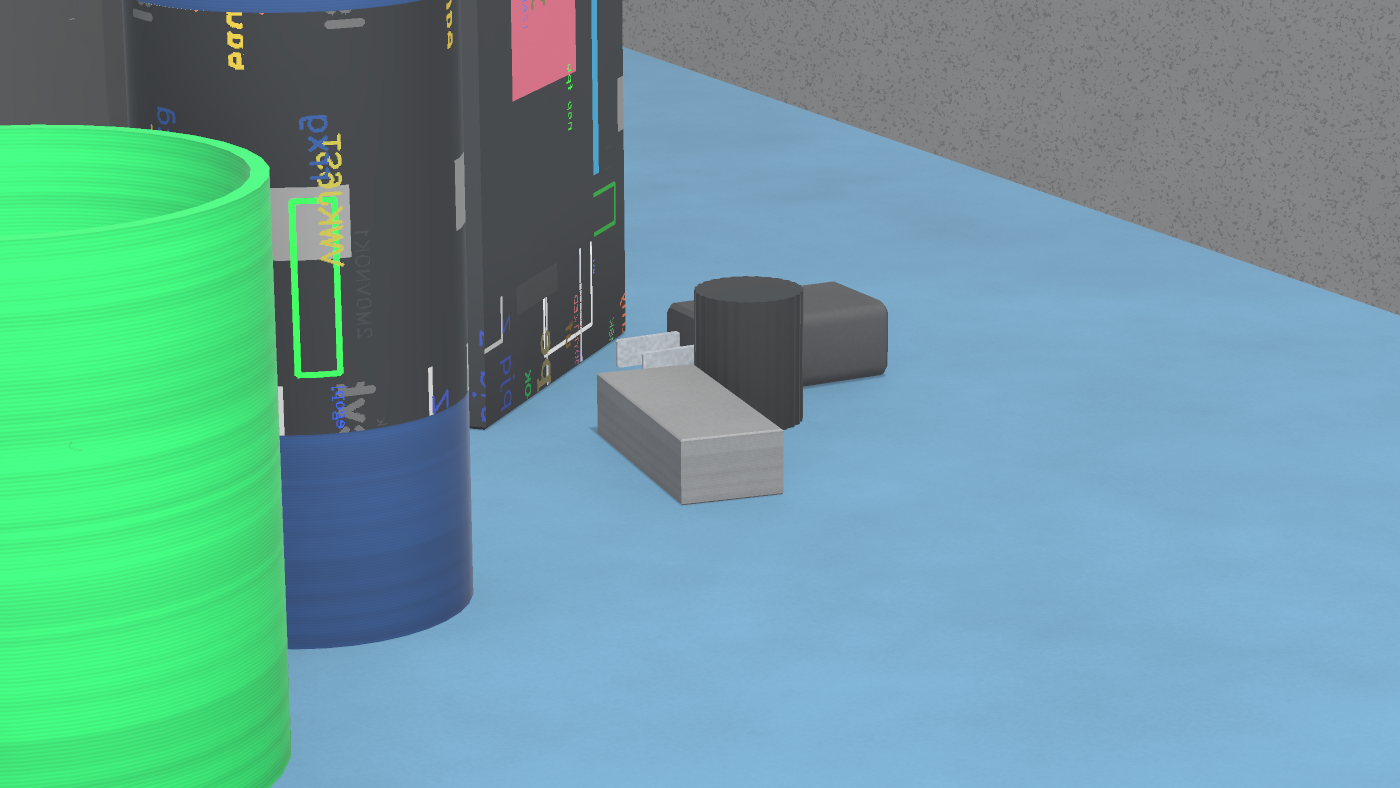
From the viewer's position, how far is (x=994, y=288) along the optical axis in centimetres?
88.2

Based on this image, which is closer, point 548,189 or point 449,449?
point 449,449

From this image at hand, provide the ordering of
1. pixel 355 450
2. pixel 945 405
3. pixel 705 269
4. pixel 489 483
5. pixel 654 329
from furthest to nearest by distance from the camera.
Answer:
pixel 705 269, pixel 654 329, pixel 945 405, pixel 489 483, pixel 355 450

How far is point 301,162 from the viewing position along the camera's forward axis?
0.602 meters

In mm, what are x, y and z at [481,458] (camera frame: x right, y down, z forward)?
(-46, 14, 740)

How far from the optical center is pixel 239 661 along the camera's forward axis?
1.800ft

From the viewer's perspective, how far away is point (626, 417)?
0.736m

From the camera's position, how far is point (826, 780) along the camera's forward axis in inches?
22.24

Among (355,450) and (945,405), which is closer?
(355,450)

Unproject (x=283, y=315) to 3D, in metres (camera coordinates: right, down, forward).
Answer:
(-0.073, -0.014, 0.609)

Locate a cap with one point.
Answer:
[753,342]

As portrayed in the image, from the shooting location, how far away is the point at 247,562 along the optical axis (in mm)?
548

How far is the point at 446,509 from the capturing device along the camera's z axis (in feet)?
2.084

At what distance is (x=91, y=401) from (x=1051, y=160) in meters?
2.813

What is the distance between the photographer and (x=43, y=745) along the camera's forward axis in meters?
0.529

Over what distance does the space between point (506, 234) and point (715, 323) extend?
5.0cm

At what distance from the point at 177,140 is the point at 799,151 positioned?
48.3cm

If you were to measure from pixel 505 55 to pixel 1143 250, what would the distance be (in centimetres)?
23.5
